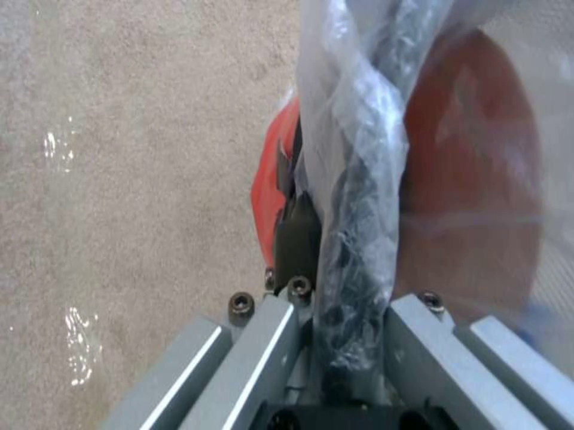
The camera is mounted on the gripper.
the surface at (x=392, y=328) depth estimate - 8.9 cm.
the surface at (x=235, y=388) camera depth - 6.8 cm.
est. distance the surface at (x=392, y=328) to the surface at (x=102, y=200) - 43.6 cm.
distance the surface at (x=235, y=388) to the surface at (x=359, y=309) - 4.1 cm.
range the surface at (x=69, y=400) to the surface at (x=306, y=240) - 44.3 cm.
